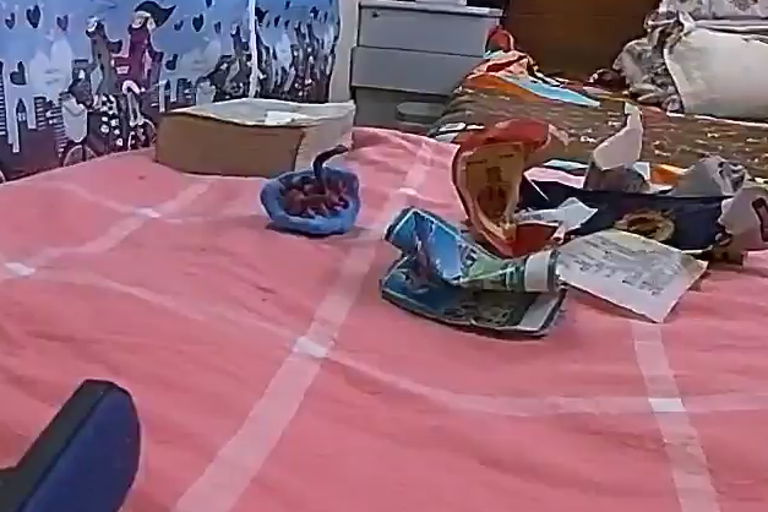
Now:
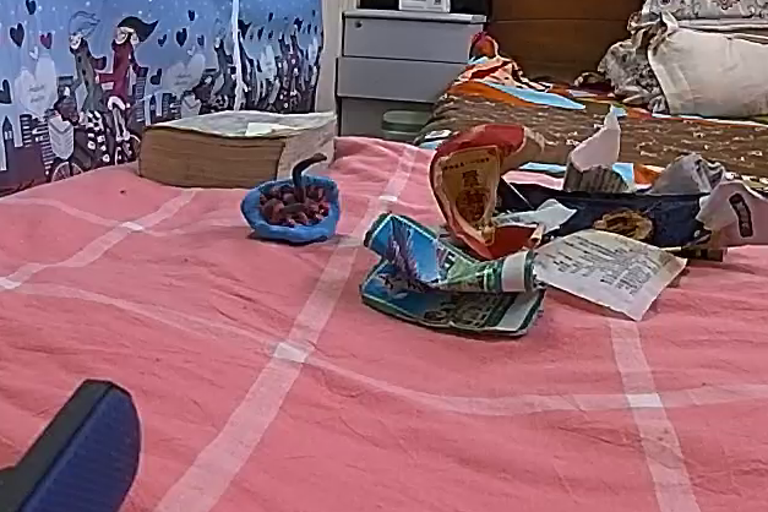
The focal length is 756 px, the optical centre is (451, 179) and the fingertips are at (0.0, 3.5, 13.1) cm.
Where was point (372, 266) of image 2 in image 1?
[392, 261]
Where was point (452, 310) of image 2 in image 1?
[473, 307]
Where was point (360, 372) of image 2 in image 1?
[381, 369]
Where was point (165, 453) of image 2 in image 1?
[186, 448]
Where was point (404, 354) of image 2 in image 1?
[426, 352]
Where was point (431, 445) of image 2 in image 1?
[455, 445]
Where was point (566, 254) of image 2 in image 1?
[588, 253]
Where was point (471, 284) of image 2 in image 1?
[493, 282]
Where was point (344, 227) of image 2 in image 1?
[364, 220]
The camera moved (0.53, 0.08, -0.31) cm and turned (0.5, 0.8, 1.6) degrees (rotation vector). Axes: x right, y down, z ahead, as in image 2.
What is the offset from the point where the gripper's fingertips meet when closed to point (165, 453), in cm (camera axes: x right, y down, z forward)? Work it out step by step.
In image 1: (186, 448)
Lens distortion: too large to triangulate
Depth by eye ≈ 15.3 cm
Right of the camera ≈ -6.4 cm
Down from the camera ≈ 6.2 cm
From the fingertips = (right, down, depth) - fingertips = (-6.4, 6.2, 15.3) - (0.0, 3.5, 13.1) = (-6.4, 2.7, 2.2) cm
Between the fingers? no
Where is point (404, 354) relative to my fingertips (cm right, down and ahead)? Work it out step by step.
In image 1: (426, 352)
Lens distortion: small
With the camera's turn undone = (426, 352) rotated by (-0.5, -0.8, -1.6) degrees = (420, 360)
Parallax in x = 420 - 404 = 16 px
Pixels from centre = 420 - 451 = -31 px
Depth = (focal length × move right - pixels from centre × move ahead) / parallax = (756 × 0.53 - (-31) × (-0.31)) / 16 = (400.68 - 9.61) / 16 = 391.07 / 16 = 24.4 cm
Right of the camera ≈ -1.5 cm
Down from the camera ≈ 5.8 cm
From the fingertips = (right, down, depth) - fingertips = (-1.5, 5.8, 24.4) - (0.0, 3.5, 13.1) = (-1.5, 2.3, 11.3) cm
Between the fingers? no
